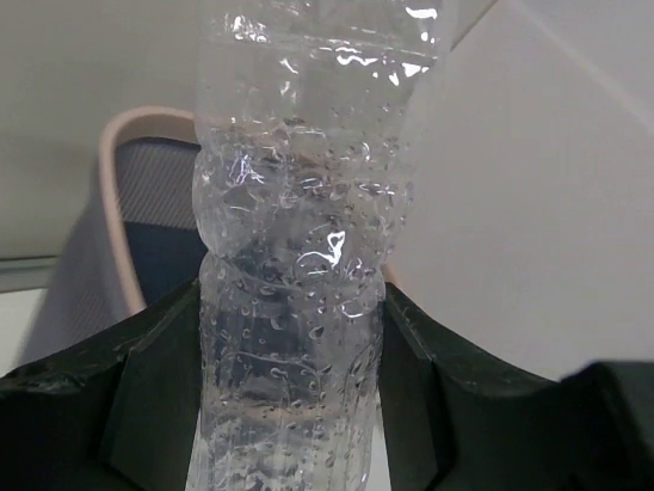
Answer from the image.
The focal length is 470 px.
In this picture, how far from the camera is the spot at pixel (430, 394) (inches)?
3.1 inches.

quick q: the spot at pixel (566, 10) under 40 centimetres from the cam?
no

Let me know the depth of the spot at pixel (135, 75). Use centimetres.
The spot at pixel (135, 75) sits about 42.3 centimetres away.

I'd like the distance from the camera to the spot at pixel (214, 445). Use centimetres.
That's 12.8 centimetres.

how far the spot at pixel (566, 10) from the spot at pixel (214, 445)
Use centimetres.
About 67.0 centimetres apart.

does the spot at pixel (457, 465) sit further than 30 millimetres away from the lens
yes

